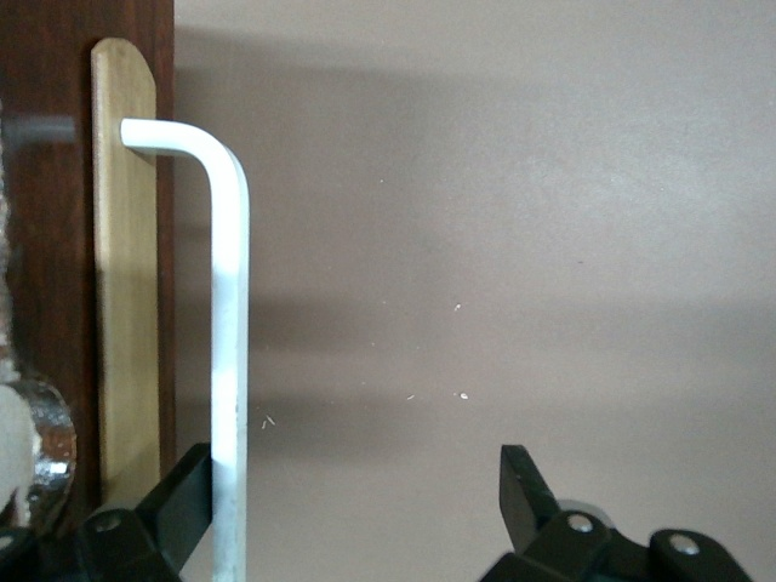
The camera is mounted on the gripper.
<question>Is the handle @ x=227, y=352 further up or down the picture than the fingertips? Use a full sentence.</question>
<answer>The handle @ x=227, y=352 is further up in the picture.</answer>
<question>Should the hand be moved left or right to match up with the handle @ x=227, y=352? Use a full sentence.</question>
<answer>Measured against the claw, the handle @ x=227, y=352 lies left.</answer>
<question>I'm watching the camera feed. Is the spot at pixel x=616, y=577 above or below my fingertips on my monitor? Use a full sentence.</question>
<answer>The spot at pixel x=616, y=577 appears below the fingertips in the camera image.</answer>
